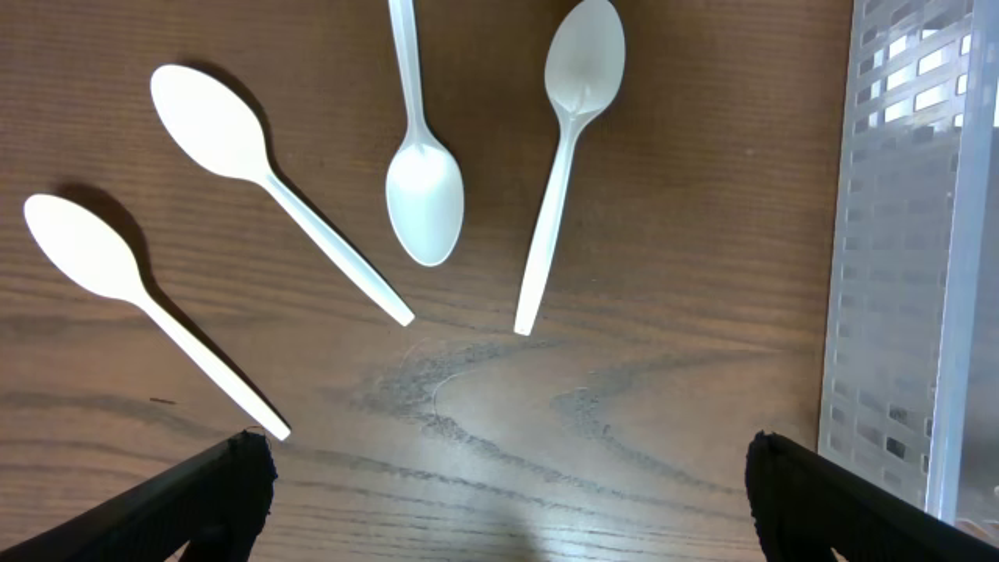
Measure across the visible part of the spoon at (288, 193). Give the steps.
Real span ≈ 14.3 cm
Endpoints: (154, 74), (378, 273)
Span in the image = sqrt((378 - 154)^2 + (273 - 74)^2) = 300 px
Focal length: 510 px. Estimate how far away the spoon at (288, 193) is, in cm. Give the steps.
Distance from the camera = focal length * real span / span in the image = 510 * 14.3 / 300 = 24.3 cm
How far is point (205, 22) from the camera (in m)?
0.252
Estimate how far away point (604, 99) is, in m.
0.243
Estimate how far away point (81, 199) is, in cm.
25.9
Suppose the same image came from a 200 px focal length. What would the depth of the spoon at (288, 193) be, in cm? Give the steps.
Distance from the camera = focal length * real span / span in the image = 200 * 14.3 / 300 = 9.5 cm
